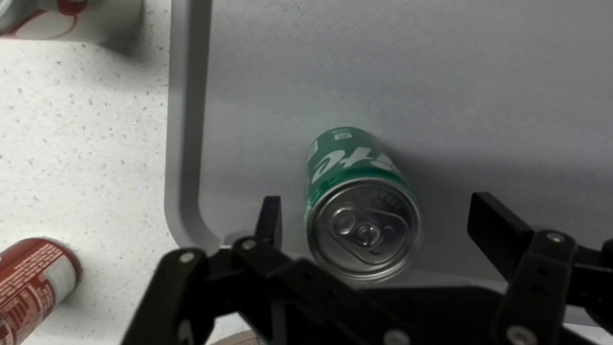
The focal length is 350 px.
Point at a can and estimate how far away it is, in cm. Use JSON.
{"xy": [365, 225], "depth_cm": 15.6}
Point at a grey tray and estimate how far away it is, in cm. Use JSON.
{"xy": [471, 78], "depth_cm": 23.8}
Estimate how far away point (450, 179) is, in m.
0.260
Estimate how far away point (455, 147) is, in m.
0.253
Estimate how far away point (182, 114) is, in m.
0.230
